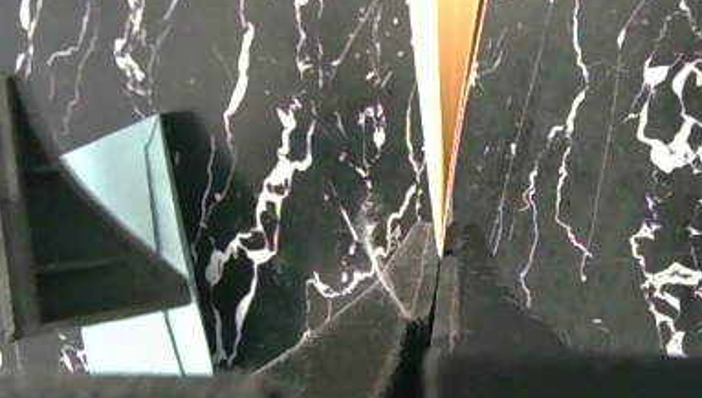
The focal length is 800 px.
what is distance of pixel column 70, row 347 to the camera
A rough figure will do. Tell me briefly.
Approximately 536 mm.
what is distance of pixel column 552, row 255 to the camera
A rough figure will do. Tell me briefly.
Approximately 315 mm.
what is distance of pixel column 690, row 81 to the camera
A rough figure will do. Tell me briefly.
Approximately 272 mm.
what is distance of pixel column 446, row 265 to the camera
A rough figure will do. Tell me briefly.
Approximately 123 mm.
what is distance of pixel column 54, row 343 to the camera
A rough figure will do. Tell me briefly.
Approximately 548 mm.
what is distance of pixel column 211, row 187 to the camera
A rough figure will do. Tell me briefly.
Approximately 439 mm.
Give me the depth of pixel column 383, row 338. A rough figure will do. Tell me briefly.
I'd estimate 91 mm.
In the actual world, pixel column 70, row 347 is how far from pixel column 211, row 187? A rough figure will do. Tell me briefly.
Around 169 mm.
